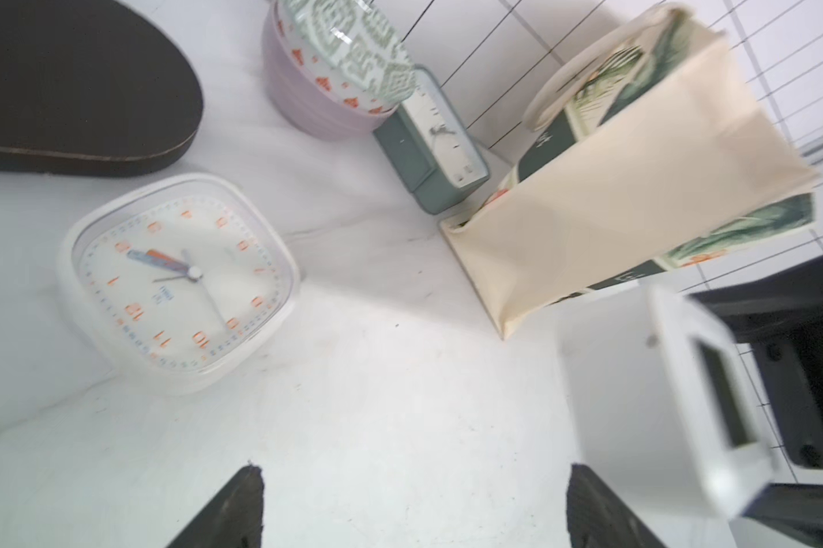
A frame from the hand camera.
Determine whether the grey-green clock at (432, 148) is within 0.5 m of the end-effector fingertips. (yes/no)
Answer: Yes
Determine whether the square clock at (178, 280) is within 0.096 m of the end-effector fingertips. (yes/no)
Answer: No
